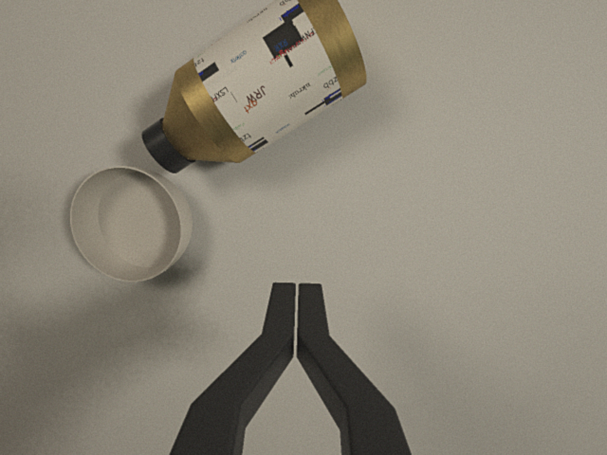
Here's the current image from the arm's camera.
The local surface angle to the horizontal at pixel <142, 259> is 0 deg.
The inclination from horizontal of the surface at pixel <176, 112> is 37 deg.
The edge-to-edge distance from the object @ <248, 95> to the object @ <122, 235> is 0.014m.
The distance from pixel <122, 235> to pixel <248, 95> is 0.149m.
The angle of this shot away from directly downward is 11 deg.
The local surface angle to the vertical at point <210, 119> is 72 deg.
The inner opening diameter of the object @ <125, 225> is 0.075m.
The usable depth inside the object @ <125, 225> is 0.021m.
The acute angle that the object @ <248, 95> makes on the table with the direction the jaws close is 32 deg.
